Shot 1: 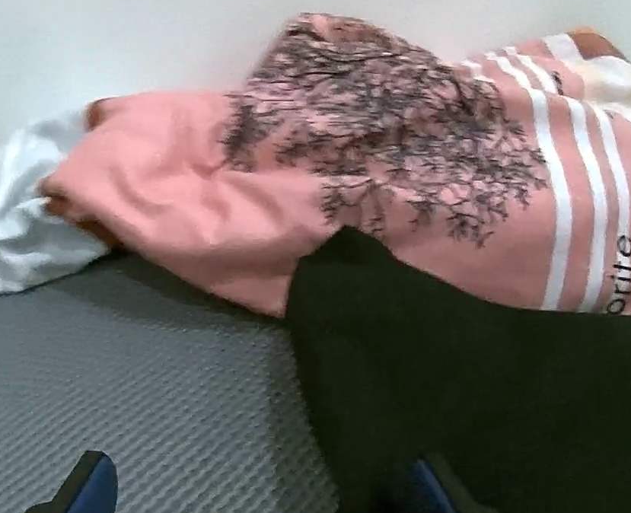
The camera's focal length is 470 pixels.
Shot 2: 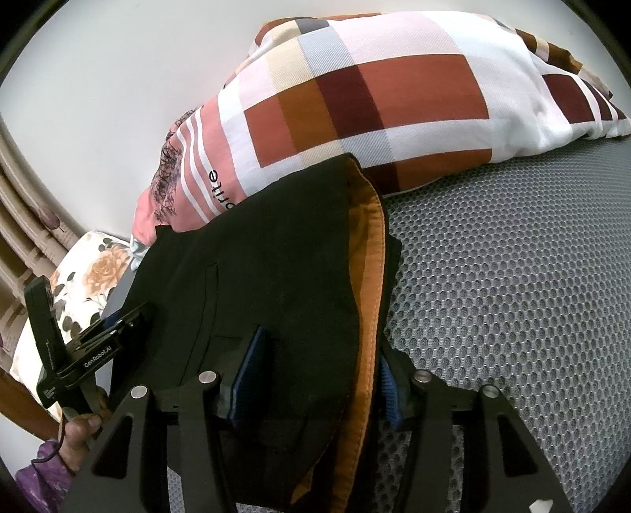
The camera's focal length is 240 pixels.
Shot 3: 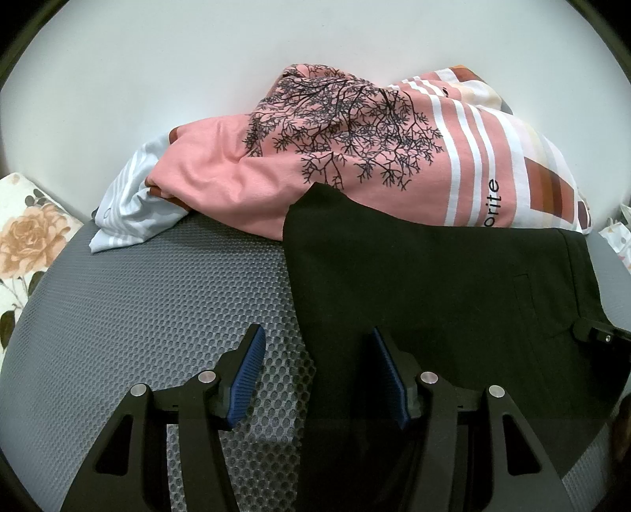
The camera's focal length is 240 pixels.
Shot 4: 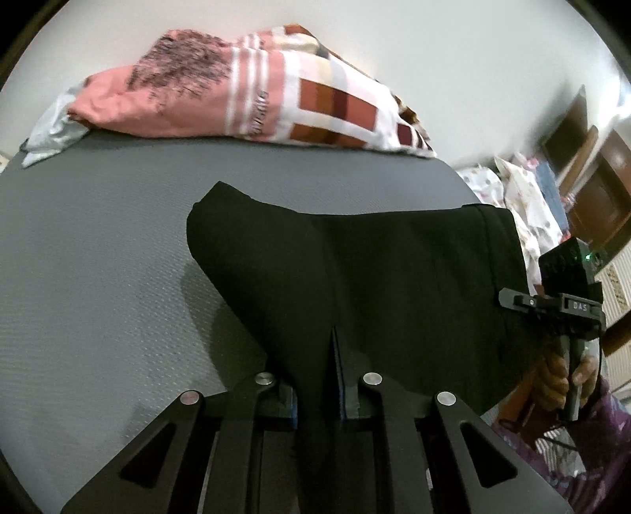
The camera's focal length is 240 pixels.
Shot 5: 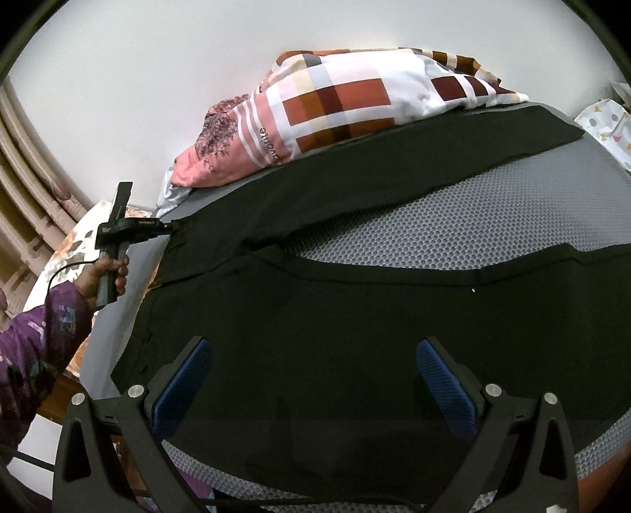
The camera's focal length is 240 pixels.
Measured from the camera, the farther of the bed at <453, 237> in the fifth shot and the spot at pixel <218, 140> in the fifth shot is the spot at pixel <218, 140> in the fifth shot.
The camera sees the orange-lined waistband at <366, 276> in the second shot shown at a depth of 12.0 cm.
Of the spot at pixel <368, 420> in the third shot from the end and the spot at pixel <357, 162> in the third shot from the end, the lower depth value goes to the spot at pixel <368, 420> in the third shot from the end.
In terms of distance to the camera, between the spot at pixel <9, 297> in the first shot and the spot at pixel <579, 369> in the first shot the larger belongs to the spot at pixel <9, 297> in the first shot.
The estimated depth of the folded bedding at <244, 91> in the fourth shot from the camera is 25.8 cm.
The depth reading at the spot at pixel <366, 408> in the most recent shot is 15.0 cm.
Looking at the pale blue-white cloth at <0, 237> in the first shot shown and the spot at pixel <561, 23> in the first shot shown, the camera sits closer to the pale blue-white cloth at <0, 237> in the first shot shown.
